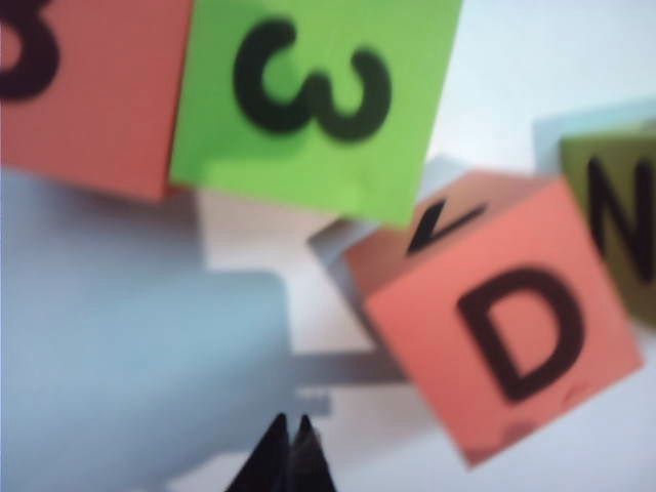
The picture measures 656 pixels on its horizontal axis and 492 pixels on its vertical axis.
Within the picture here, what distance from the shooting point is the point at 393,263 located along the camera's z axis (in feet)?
0.371

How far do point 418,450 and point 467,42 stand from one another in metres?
0.139

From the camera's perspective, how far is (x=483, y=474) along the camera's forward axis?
0.174m

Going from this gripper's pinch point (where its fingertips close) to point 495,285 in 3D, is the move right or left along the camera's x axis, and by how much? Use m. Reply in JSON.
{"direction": "right", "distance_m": 0.045}

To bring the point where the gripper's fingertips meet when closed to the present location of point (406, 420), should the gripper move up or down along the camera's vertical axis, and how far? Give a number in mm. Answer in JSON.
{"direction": "down", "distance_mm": 24}

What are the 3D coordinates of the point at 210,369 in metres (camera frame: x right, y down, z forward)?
(-0.042, 0.041, 0.155)

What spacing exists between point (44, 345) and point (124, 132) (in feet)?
0.310

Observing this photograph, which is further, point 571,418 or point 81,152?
point 571,418

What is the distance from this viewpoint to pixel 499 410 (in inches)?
4.37

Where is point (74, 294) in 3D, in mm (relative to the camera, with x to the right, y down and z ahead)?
(-82, 15, 146)

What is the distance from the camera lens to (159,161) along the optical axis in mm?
92

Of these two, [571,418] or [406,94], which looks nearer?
[406,94]

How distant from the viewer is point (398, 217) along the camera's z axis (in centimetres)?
9.9

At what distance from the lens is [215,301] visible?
5.95 inches

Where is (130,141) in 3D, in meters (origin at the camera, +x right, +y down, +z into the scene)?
(-0.040, -0.020, 0.091)

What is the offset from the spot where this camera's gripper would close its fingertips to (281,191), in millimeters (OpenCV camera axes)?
(-2, -49, 0)

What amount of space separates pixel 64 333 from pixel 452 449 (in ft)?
0.455

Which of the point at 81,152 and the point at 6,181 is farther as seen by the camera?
the point at 6,181

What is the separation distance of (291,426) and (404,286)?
86 mm

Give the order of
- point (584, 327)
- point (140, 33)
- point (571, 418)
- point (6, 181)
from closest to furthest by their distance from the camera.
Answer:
point (140, 33) < point (584, 327) < point (6, 181) < point (571, 418)

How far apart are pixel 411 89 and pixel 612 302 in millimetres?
67

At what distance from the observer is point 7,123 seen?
88 mm

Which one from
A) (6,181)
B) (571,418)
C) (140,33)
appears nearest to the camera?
(140,33)

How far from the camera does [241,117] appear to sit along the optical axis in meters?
0.092

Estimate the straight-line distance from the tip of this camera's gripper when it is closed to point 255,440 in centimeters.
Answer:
7.6

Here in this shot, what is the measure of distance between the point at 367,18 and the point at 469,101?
6.6cm

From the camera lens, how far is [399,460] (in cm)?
16.9
